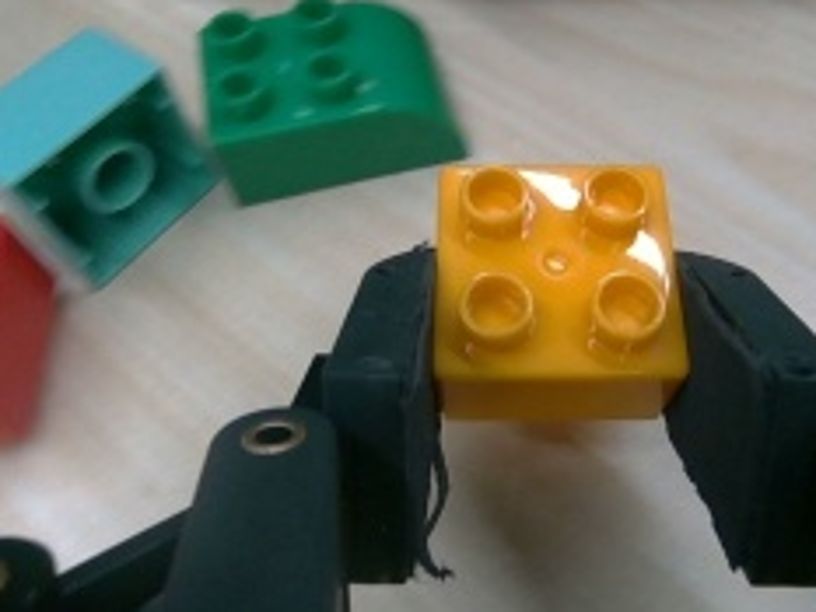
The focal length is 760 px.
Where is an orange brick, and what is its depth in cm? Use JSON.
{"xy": [555, 292], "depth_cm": 8.8}
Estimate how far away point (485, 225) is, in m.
0.090
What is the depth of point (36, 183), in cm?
12.3
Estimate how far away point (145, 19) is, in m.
0.183
